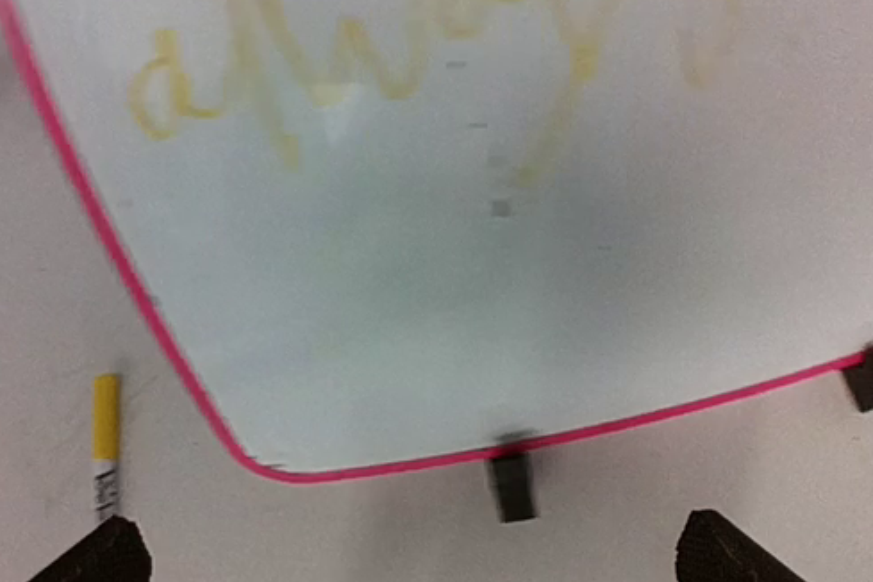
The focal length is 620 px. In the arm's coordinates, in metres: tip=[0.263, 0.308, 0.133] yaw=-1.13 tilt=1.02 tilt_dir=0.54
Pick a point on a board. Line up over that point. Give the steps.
Board: at (481, 282)
Where the gripper would land: (479, 571)
Error right in the picture ≈ 0.010 m
Error up in the picture ≈ 0.076 m
Picture right, in the arm's axes = (cos(yaw), sin(yaw)) = (cos(-1.13), sin(-1.13)) = (0.427, -0.904)
Picture up, in the arm's axes = (-sin(yaw), cos(yaw)) = (0.904, 0.427)
Move = error right × picture right + error up × picture up = 0.010 × (0.427, -0.904) + 0.076 × (0.904, 0.427) = (0.073, 0.023) m
Goal = tip + move = (0.263, 0.308) + (0.073, 0.023) = (0.336, 0.331) m
Distance to move = √(0.073² + 0.023²) = 0.077 m
Lined up before the move (within 0.02 m)? 0.077 ≥ 0.02, so no
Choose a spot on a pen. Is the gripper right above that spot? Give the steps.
Pen: at (106, 441)
Where the gripper would land: (479, 571)
Error right in the picture ≈ -0.174 m
Error up in the picture ≈ 0.052 m
Picture right, in the arm's axes = (cos(yaw), sin(yaw)) = (cos(-1.13), sin(-1.13)) = (0.427, -0.904)
Picture up, in the arm's axes = (-sin(yaw), cos(yaw)) = (0.904, 0.427)
Move = error right × picture right + error up × picture up = -0.174 × (0.427, -0.904) + 0.052 × (0.904, 0.427) = (-0.027, 0.179) m
Goal = tip + move = (0.263, 0.308) + (-0.027, 0.179) = (0.236, 0.487) m
Distance to move = √((-0.027)² + 0.179²) = 0.181 m
Lined up (within 0.02 m)? 0.181 ≥ 0.02, so no
